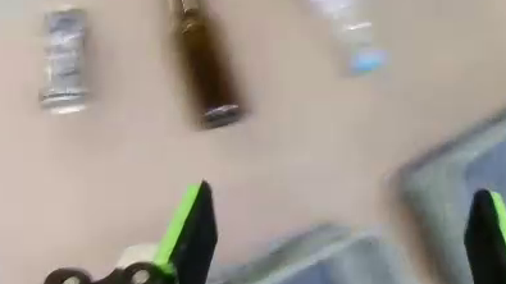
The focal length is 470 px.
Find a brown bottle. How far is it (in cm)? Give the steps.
Position in the image: (214, 94)
Opposite edges: (178, 50), (218, 38)
Apparent size = √((218 - 178)² + (50 - 38)²) = 42 px
Actual size ≈ 4.6 cm
Distance from the camera = focal length × actual size / apparent size = 470 × 4.6 / 42 = 51.5 cm
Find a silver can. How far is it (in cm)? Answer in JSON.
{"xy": [63, 94], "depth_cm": 45.3}
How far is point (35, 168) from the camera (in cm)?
43.8
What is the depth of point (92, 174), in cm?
45.5
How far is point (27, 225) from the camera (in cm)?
41.9
